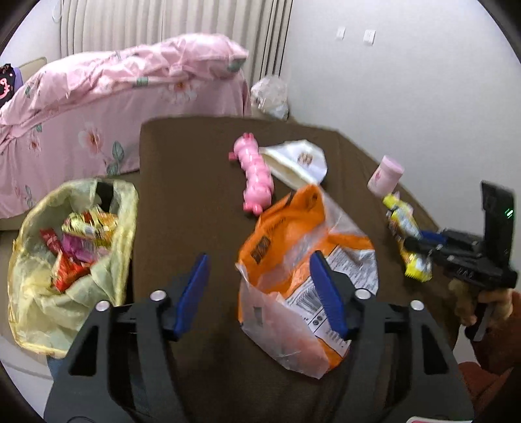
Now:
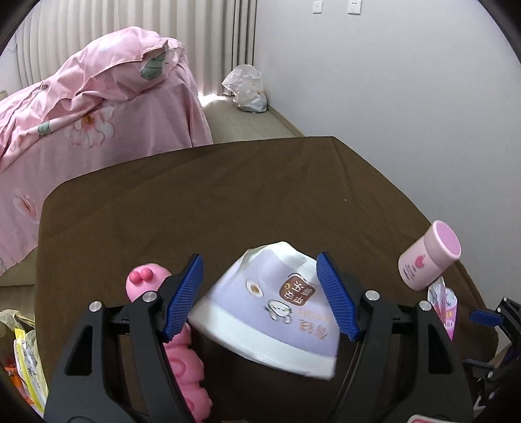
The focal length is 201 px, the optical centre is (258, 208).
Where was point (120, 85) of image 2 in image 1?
[210, 70]
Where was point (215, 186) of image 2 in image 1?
[267, 131]
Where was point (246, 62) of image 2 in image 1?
[273, 74]
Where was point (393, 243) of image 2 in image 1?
[364, 173]
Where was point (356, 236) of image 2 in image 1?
[341, 163]
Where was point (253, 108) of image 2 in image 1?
[276, 115]
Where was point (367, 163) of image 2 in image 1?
[356, 144]
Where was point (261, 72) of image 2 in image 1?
[286, 84]
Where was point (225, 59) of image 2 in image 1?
[255, 69]
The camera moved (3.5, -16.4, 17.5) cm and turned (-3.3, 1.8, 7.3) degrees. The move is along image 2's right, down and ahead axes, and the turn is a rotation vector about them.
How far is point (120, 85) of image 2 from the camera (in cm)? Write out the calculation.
Match in image 1: (210, 70)
Lens distortion: too large to triangulate
Depth ≈ 21.2 cm
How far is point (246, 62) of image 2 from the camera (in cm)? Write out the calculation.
Match in image 1: (273, 74)
Lens distortion: too large to triangulate
Depth ≈ 169.5 cm
